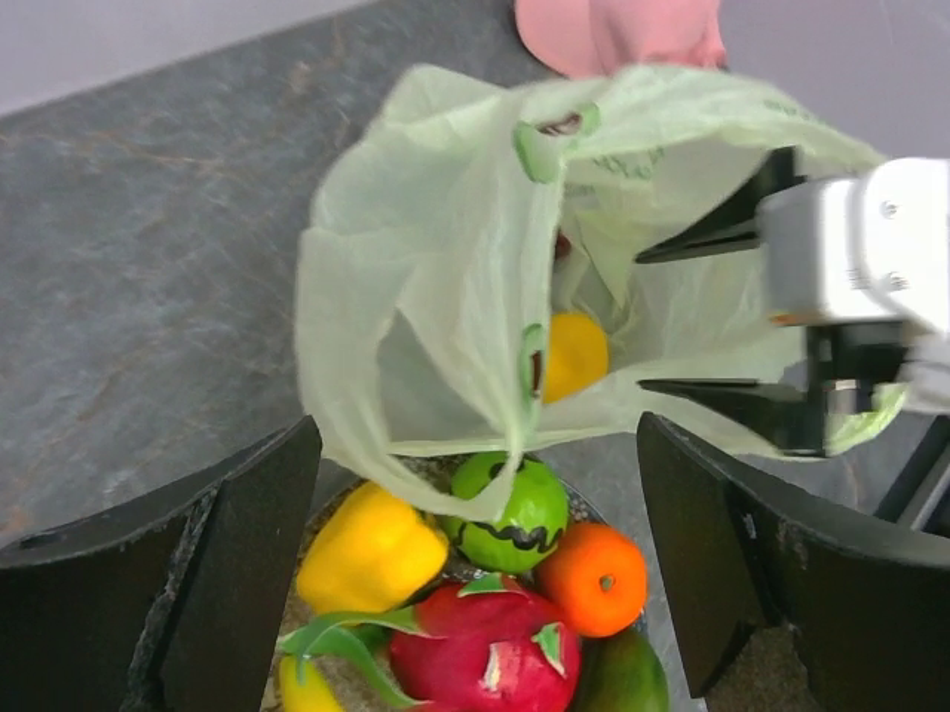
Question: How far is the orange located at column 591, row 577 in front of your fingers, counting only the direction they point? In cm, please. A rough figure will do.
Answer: Roughly 5 cm.

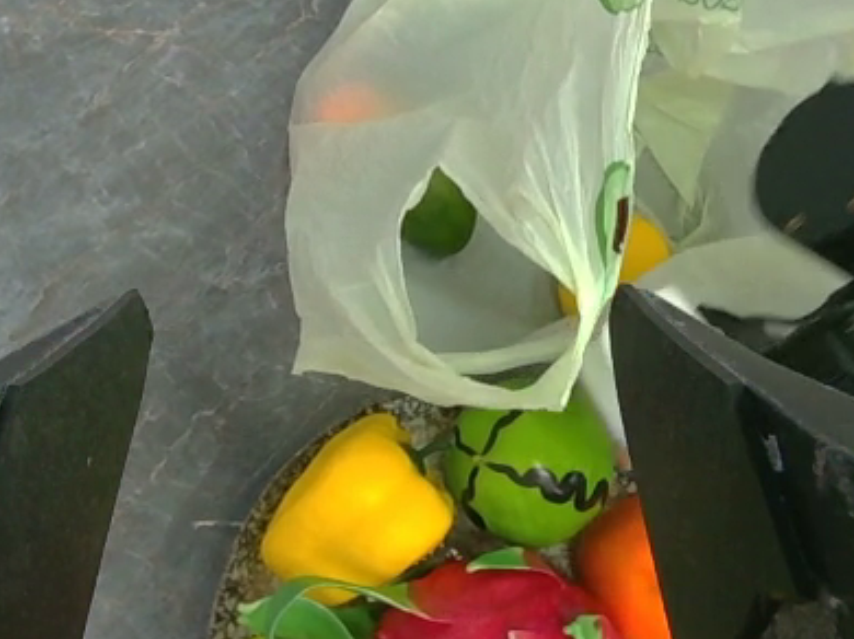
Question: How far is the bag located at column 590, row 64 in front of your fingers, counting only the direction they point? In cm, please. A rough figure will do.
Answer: Roughly 15 cm.

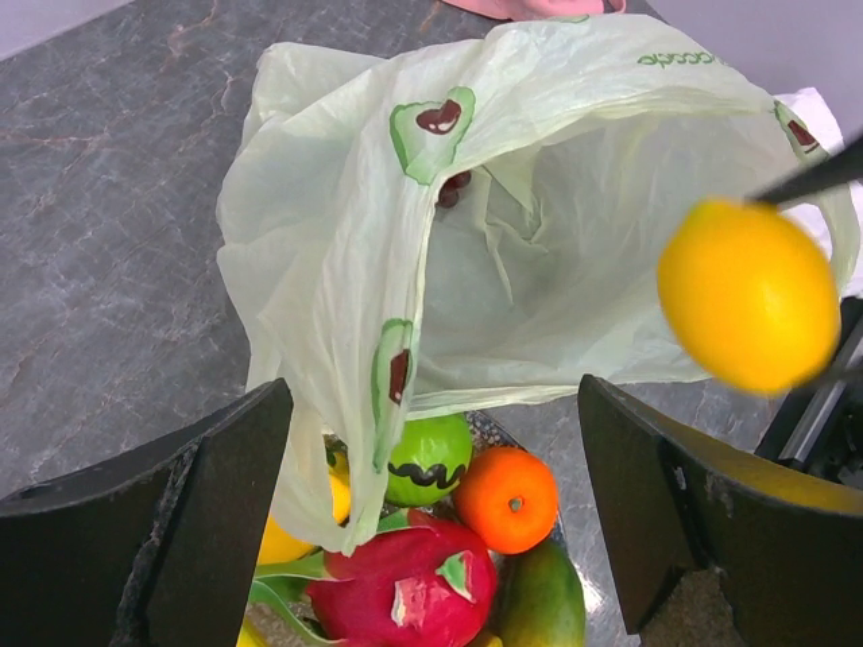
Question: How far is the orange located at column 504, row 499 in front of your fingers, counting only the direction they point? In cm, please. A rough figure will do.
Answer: Roughly 6 cm.

